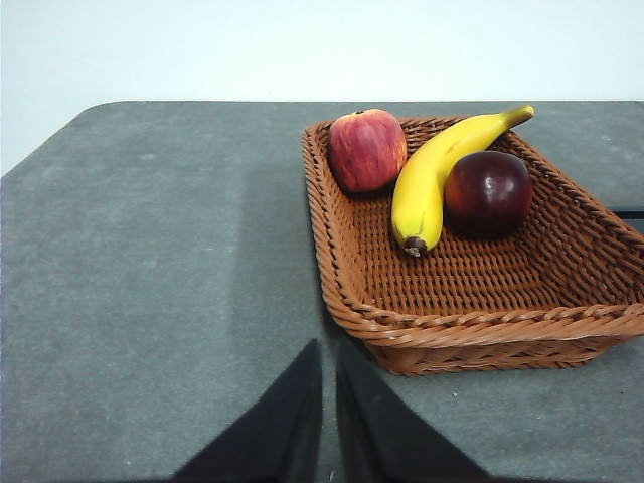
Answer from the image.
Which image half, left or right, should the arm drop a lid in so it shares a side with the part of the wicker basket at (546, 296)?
right
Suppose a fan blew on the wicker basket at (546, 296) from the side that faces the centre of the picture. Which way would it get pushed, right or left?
right
